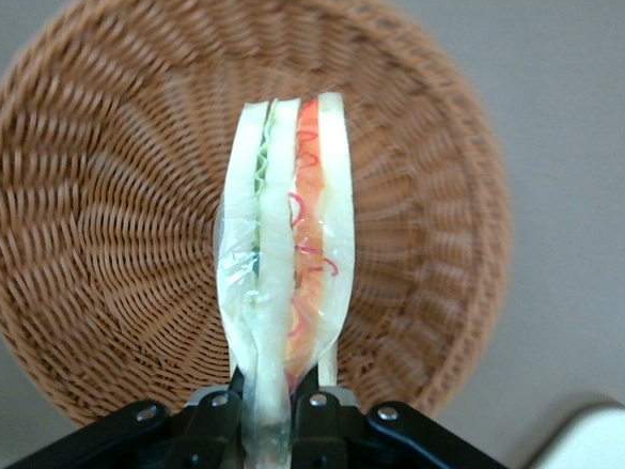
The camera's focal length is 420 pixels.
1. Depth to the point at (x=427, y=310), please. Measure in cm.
Depth: 25.3 cm.
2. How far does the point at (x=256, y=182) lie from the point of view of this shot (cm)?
Somewhere near 14.2 cm.
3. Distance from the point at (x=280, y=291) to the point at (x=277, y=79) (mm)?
Just about 158 mm.
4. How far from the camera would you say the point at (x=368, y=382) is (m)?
0.265 m from the camera.
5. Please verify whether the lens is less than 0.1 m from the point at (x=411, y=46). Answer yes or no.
no
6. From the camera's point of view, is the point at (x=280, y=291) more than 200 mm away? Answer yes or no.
no
